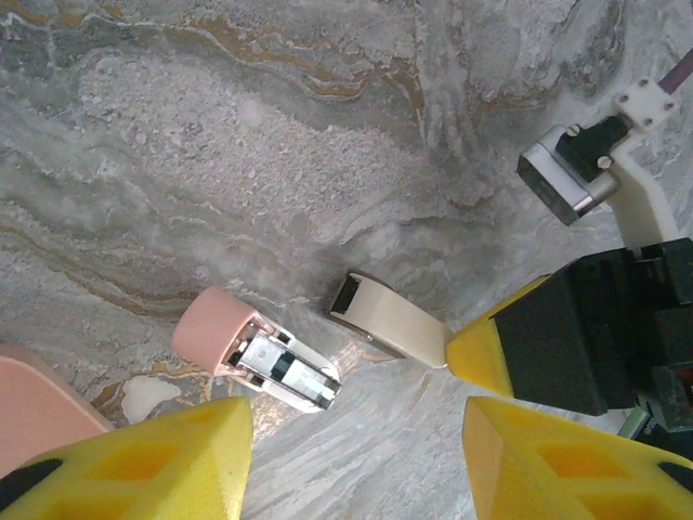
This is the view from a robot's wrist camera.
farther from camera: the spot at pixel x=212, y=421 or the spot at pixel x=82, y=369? The spot at pixel x=82, y=369, it's more distant.
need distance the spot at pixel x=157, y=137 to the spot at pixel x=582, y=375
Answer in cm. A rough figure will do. 19 centimetres or so.
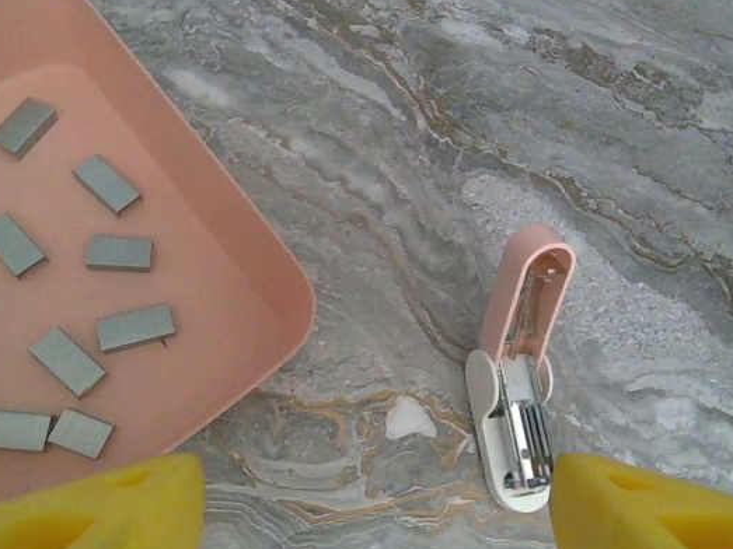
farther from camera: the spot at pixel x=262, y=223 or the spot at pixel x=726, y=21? The spot at pixel x=726, y=21, it's more distant.
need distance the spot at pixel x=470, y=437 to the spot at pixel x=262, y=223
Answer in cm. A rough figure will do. 12 centimetres or so.
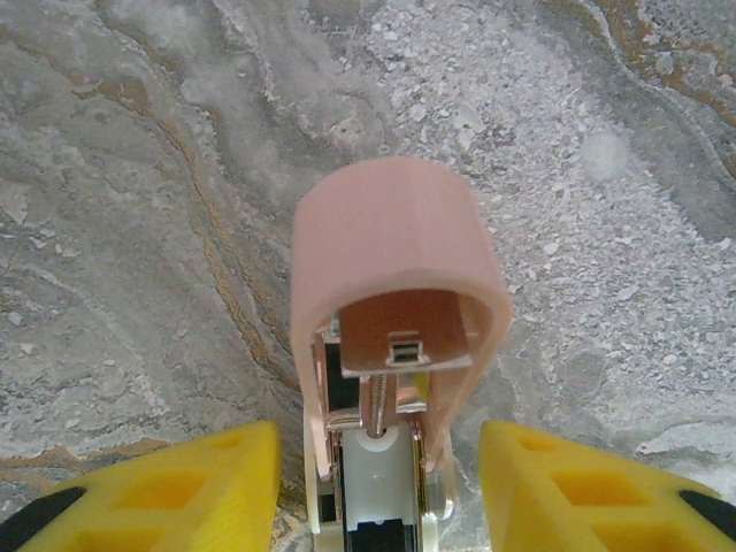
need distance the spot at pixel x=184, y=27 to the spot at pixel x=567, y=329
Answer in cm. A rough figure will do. 11 centimetres or so.
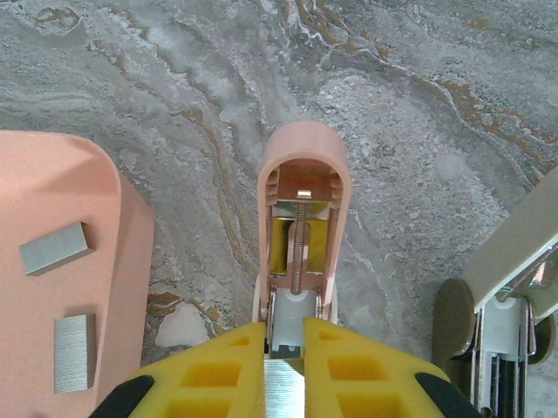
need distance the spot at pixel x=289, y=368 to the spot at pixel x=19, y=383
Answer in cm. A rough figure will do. 10 centimetres or so.
